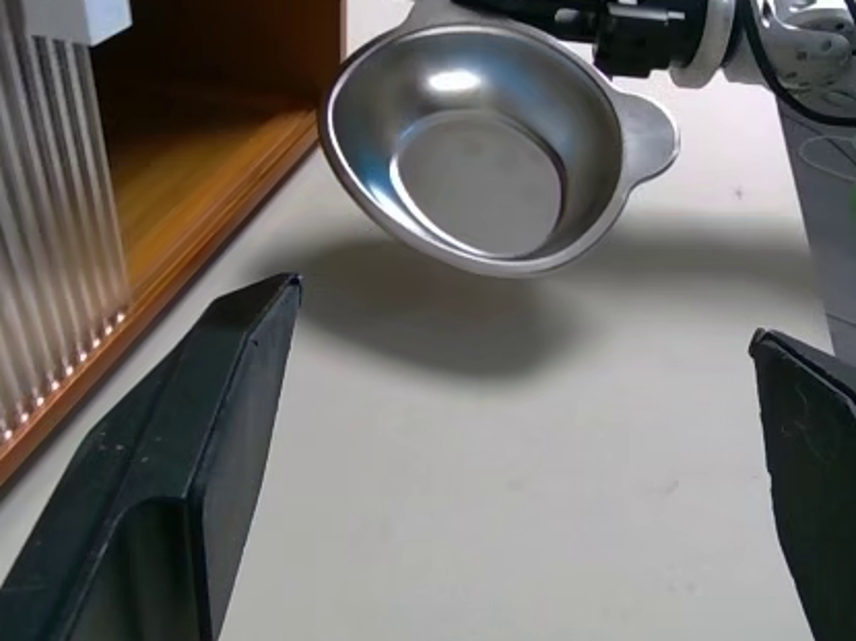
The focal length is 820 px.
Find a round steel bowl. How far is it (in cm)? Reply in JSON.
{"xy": [487, 147], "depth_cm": 38.4}
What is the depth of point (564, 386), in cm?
32.9
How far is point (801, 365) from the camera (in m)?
0.097
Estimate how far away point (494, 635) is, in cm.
23.9
